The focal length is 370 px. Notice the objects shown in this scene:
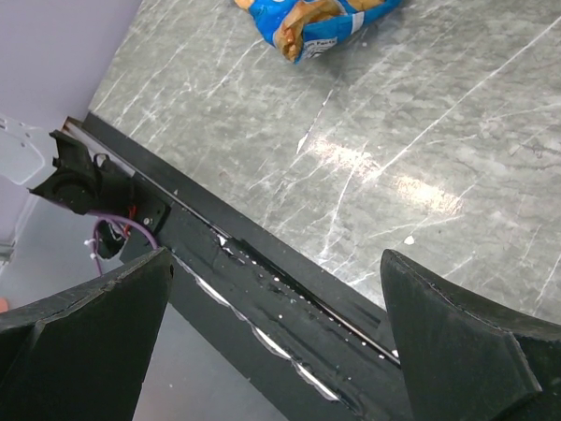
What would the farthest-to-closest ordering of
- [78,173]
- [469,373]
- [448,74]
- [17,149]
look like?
[78,173], [17,149], [448,74], [469,373]

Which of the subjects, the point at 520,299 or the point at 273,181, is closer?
the point at 520,299

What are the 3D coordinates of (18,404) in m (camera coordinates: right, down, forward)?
(-0.049, 0.036, 0.069)

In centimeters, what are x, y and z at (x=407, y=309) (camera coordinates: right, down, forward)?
(4.0, 3.2, 11.6)

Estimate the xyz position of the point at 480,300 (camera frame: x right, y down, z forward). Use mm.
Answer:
(50, 23, 91)

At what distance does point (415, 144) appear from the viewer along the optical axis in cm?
38.3

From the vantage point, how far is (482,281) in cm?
32.3

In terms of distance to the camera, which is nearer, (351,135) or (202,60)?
(351,135)

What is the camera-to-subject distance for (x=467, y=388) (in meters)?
0.077

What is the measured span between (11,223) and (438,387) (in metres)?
0.895

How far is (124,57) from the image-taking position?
0.711 m

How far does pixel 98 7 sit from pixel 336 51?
0.516 metres

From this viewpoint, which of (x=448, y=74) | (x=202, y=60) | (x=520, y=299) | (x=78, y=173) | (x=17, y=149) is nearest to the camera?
(x=520, y=299)

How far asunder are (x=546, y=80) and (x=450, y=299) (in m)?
0.347

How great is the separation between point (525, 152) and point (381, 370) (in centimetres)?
24.4

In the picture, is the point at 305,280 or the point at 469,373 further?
the point at 305,280

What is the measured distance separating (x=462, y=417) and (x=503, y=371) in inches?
0.92

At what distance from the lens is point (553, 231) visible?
305 millimetres

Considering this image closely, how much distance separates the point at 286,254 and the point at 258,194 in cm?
9.0

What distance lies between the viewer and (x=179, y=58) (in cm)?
62.1

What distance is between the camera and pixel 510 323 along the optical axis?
0.074 metres

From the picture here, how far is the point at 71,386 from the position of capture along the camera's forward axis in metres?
0.084

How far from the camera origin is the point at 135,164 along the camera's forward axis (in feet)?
2.041
